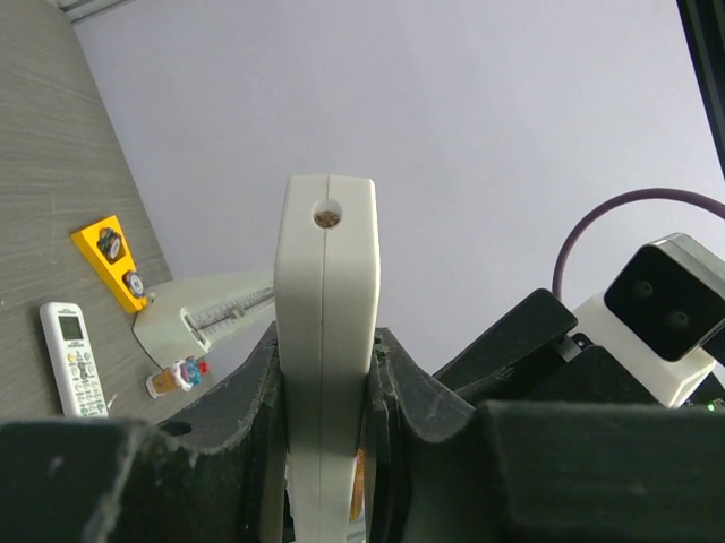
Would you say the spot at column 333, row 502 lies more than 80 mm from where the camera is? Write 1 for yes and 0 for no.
1
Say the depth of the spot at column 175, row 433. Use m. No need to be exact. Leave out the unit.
0.07
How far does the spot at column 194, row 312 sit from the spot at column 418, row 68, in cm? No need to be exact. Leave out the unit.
53
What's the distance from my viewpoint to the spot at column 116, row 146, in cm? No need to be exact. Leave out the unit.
76
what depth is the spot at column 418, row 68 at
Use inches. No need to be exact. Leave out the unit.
32
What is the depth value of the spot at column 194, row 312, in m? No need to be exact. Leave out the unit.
0.65
